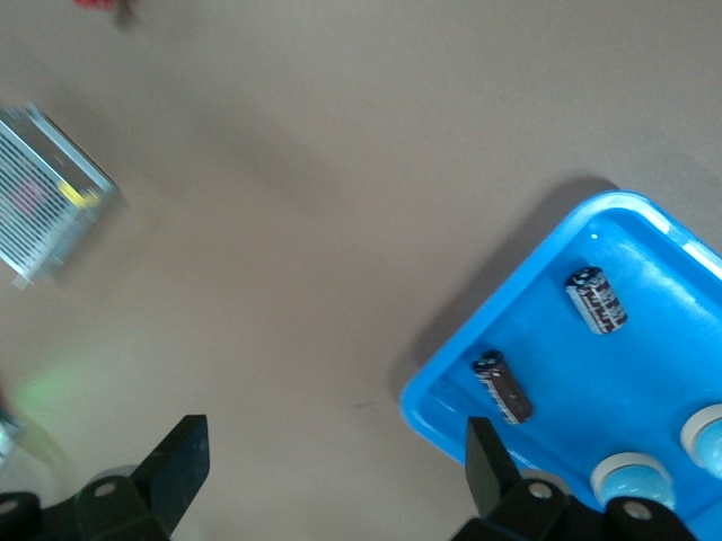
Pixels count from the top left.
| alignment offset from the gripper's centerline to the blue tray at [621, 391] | 24 centimeters right and 6 centimeters down |
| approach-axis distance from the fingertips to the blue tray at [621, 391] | 21 centimeters |
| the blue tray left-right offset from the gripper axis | 24 centimeters right |
